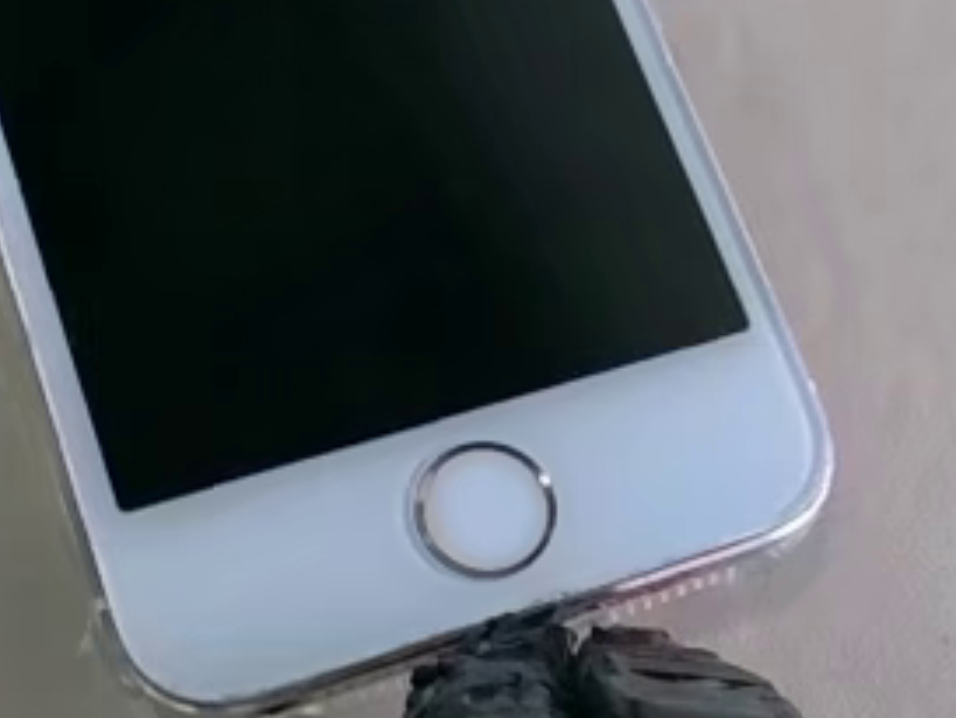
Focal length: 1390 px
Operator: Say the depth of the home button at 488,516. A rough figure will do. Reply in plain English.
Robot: About 108 millimetres from the camera.
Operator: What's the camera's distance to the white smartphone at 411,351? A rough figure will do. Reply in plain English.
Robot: I'd say 110 millimetres.
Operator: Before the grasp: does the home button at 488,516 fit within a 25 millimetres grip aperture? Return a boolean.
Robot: true
